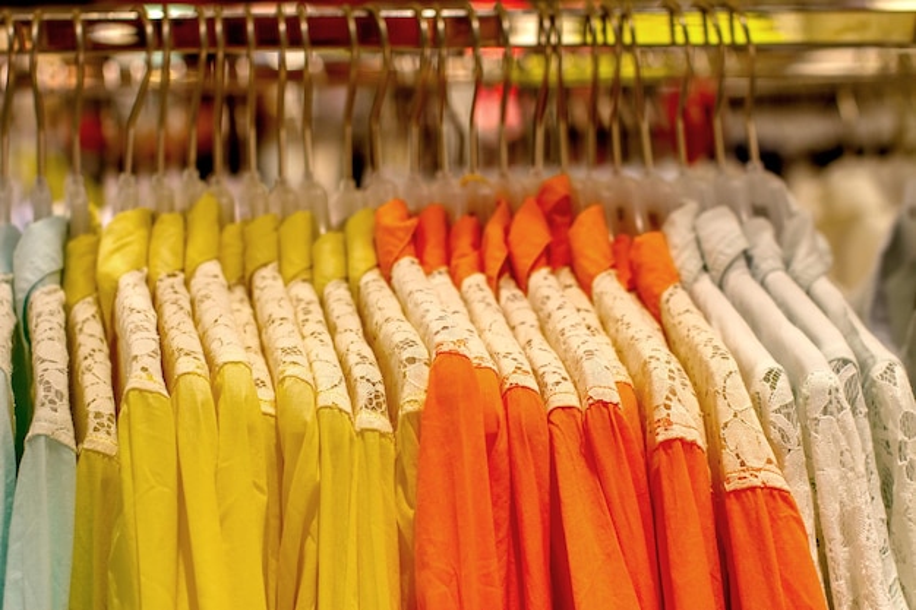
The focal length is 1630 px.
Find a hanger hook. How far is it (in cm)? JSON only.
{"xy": [419, 94], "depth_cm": 114.9}
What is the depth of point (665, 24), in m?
1.203
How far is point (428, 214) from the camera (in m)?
1.125
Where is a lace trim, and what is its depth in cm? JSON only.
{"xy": [722, 395], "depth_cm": 97.8}
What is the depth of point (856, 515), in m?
0.969
